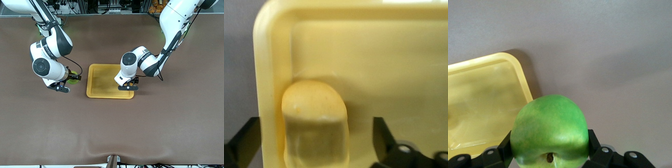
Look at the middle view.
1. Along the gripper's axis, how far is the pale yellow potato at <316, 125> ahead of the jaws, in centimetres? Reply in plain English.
The along-axis distance from the fingertips to the pale yellow potato at <316, 125> works out to 0.5 centimetres.
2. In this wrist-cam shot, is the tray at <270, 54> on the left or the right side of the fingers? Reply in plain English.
Horizontally, the tray at <270, 54> is offset from the gripper to the left.
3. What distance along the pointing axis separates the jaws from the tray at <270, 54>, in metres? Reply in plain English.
To be level with the tray at <270, 54>, the gripper must still advance 0.020 metres.
